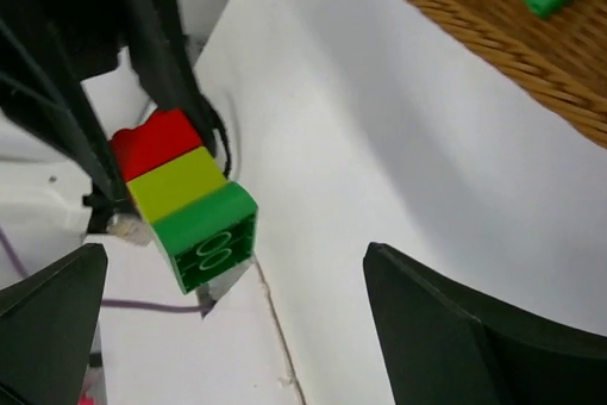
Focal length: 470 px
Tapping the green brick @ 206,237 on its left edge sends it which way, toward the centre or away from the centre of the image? Toward the centre.
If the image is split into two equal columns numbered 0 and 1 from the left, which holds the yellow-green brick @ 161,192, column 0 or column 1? Column 0.
